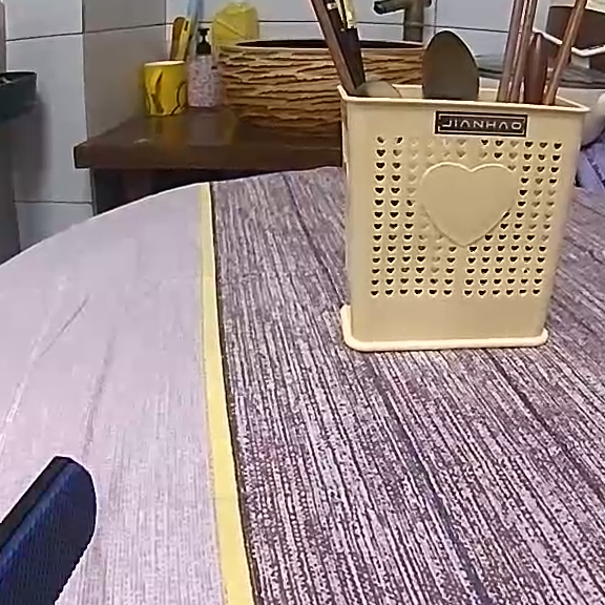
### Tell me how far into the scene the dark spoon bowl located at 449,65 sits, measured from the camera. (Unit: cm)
38.7 centimetres.

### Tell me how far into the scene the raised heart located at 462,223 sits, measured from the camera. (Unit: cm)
36.7 centimetres.

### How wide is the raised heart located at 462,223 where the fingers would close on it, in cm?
5.8 centimetres.

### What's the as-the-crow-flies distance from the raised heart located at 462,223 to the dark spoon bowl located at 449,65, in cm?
10.3 centimetres.

